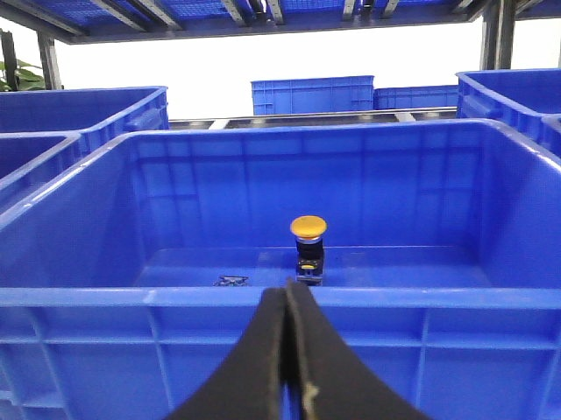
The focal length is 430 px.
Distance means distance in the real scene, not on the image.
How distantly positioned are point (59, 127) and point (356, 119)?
2.364ft

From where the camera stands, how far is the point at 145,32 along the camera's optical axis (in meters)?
2.10

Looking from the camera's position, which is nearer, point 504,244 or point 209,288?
point 209,288

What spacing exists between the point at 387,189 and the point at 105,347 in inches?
14.65

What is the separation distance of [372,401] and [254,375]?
0.78 inches

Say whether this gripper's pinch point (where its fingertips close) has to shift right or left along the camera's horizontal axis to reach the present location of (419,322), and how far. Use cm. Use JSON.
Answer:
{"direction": "right", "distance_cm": 6.6}

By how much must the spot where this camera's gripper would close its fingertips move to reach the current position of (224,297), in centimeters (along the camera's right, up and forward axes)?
(-3.0, -1.7, 10.3)

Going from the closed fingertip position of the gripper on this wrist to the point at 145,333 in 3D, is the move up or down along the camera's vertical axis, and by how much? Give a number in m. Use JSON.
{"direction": "down", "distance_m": 0.039}

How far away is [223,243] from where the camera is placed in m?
0.56

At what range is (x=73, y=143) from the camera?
49.6cm

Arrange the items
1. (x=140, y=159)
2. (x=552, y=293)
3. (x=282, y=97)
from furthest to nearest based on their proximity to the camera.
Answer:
(x=282, y=97), (x=140, y=159), (x=552, y=293)

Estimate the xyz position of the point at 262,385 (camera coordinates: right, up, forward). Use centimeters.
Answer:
(-0.2, -3.0, 7.0)

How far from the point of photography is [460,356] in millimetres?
220

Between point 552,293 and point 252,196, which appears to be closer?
point 552,293

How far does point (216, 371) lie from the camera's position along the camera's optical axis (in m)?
0.08

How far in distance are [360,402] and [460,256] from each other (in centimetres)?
50.2

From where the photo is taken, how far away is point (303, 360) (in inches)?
3.08

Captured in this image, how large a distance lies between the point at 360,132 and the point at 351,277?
167 mm

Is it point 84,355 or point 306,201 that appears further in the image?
point 306,201

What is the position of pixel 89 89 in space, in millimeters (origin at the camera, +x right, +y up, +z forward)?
(-361, 212, 835)

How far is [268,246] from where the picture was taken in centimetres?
56.1

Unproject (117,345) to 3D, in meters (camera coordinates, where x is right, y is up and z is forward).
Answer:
(-0.086, -0.078, 0.235)

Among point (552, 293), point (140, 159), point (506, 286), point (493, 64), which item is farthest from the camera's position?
point (493, 64)

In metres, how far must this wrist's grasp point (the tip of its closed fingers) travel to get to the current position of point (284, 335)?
0.03

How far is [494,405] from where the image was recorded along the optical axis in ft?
0.77

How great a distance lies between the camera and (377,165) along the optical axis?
0.51 meters

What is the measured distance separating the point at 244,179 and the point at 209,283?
129 millimetres
